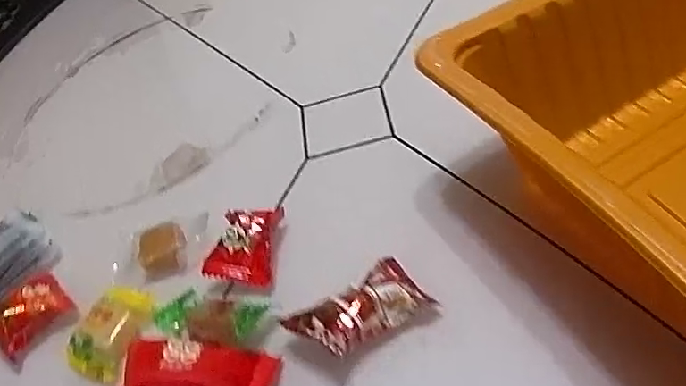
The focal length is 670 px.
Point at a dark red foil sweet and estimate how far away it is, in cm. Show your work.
Pixel: (388, 297)
Edge pixels: (313, 339), (412, 280)
Apparent span = √((412 − 313)² + (339 − 280)²) = 115 px
Actual span ≈ 4.5 cm
Distance = focal length × actual span / apparent span = 670 × 4.5 / 115 = 26.2 cm
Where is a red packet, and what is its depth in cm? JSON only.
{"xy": [174, 381], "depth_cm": 23.4}
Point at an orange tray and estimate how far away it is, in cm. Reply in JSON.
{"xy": [631, 83], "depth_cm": 29.2}
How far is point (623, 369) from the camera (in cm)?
22.3
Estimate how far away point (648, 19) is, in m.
0.28
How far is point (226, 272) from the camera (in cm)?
28.2
